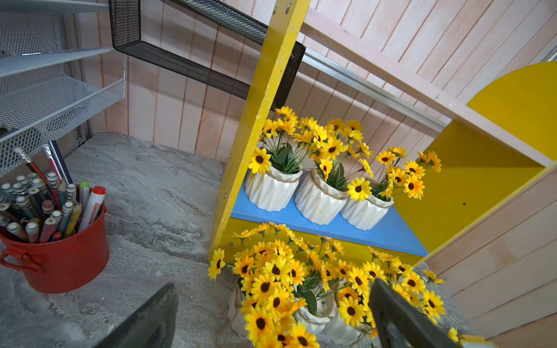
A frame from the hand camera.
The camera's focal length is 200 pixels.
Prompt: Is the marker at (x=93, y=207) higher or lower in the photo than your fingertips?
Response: higher

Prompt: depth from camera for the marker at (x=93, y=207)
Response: 26.7 centimeters

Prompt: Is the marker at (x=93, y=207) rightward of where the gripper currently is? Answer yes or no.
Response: no

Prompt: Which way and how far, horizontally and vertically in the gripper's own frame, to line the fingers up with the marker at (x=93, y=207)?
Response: left by 24.6 centimeters and down by 6.6 centimeters

